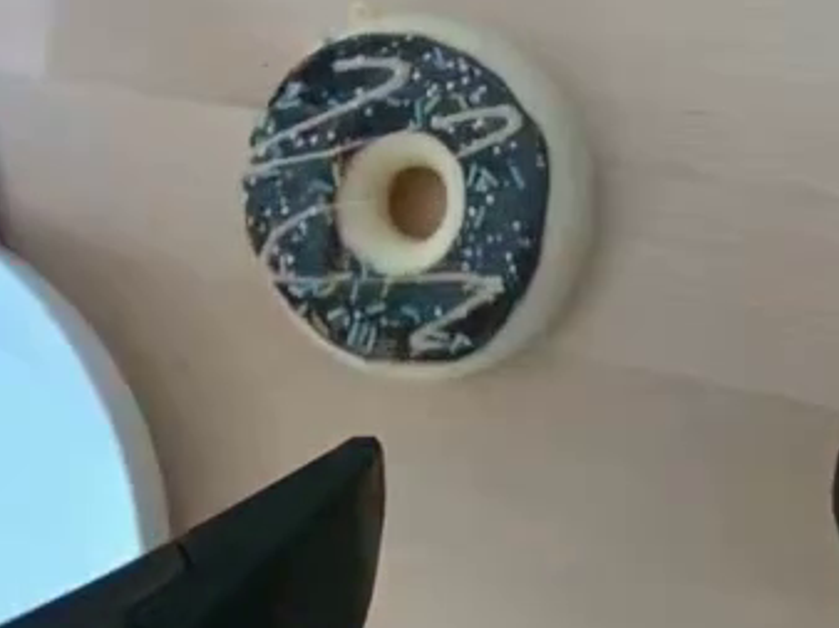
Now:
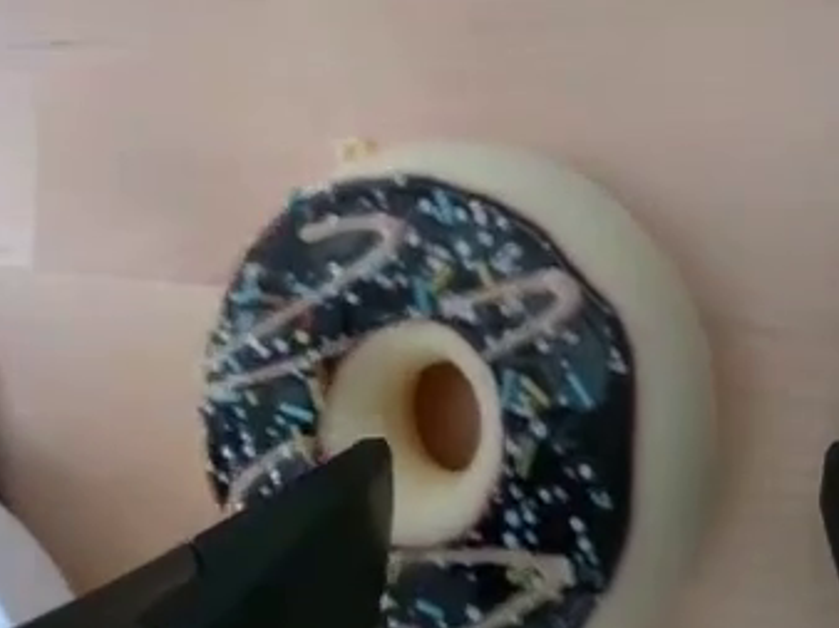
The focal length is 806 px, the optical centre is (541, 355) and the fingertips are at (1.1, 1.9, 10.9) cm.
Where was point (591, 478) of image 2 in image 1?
[519, 229]
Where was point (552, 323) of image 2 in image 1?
[503, 137]
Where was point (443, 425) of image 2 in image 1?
[411, 212]
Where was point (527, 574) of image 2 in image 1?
[475, 286]
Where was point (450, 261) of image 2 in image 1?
[440, 93]
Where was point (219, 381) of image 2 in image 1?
[262, 162]
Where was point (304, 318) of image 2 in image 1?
[332, 122]
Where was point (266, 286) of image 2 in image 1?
[307, 98]
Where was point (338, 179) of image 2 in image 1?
[365, 32]
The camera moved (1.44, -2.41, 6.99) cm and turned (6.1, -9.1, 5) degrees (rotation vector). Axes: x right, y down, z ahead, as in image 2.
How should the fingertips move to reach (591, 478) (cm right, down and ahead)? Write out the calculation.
Same point in image 1: (519, 229)
Lens distortion: small
Without the rotation = (519, 229) rotated by (-6.1, 9.1, -5) degrees = (640, 312)
Disparity in y = 312 − 478 = -166 px
Pixels from centre = 312 − 355 = -43 px
Depth = (focal length × move down − pixels from centre × move ahead) ÷ disparity = (806 × (-2.41) − (-43) × 6.99) ÷ (-166) = (-1942.46 − (-300.57)) ÷ (-166) = -1641.89 ÷ (-166) = 9.9 cm
Right of the camera = (x − centre x) × depth ÷ focal length = (591 − 541) × 9.9 ÷ 806 = 0.6 cm
Down from the camera = (y − centre y) × depth ÷ focal length = (478 − 355) × 9.9 ÷ 806 = 1.5 cm
From the fingertips = (right, down, depth) − fingertips = (0.6, 1.5, 9.9) − (1.1, 1.9, 10.9) = (-0.5, -0.4, -1.0) cm
Between the fingers? yes
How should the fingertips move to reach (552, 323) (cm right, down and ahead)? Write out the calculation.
Same point in image 1: (503, 137)
Lens distortion: small
Without the rotation = (503, 137) rotated by (-6.1, 9.1, -5) degrees = (616, 225)
Disparity in y = 225 − 323 = -98 px
Pixels from centre = 225 − 355 = -130 px
Depth = (focal length × move down − pixels from centre × move ahead) ÷ disparity = (806 × (-2.41) − (-130) × 6.99) ÷ (-98) = (-1942.46 − (-908.7)) ÷ (-98) = -1033.76 ÷ (-98) = 10.5 cm
Right of the camera = (x − centre x) × depth ÷ focal length = (552 − 541) × 10.5 ÷ 806 = 0.1 cm
Down from the camera = (y − centre y) × depth ÷ focal length = (323 − 355) × 10.5 ÷ 806 = -0.4 cm
From the fingertips = (right, down, depth) − fingertips = (0.1, -0.4, 10.5) − (1.1, 1.9, 10.9) = (-1.0, -2.3, -0.4) cm
Between the fingers? no
